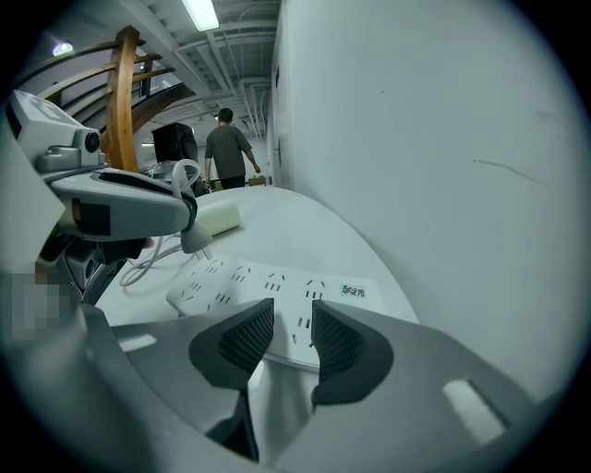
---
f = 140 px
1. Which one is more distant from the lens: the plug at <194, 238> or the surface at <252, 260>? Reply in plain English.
The surface at <252, 260> lies farther out.
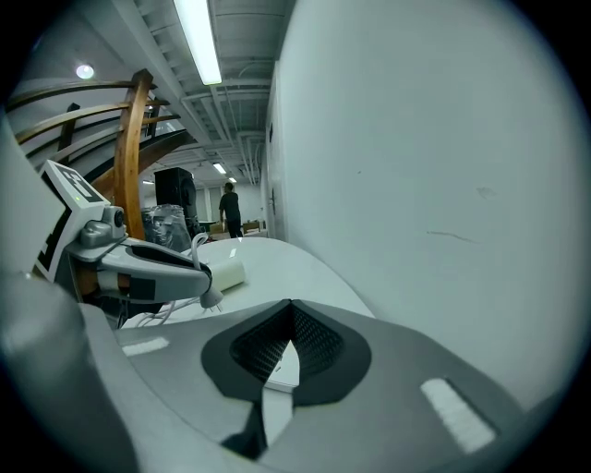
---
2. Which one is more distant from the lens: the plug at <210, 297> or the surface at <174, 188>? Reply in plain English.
It would be the surface at <174, 188>.
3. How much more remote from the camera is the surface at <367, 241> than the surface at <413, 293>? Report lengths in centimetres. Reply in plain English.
By about 9.1 centimeters.
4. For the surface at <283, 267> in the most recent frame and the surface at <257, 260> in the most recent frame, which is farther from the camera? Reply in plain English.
The surface at <257, 260> in the most recent frame, it's more distant.
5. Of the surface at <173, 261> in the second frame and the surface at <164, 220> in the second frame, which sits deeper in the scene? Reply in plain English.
The farther one is the surface at <164, 220> in the second frame.
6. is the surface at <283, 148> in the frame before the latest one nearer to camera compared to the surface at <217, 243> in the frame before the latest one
No
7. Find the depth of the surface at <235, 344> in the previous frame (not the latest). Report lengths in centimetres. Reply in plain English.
Its depth is about 6.1 centimeters.
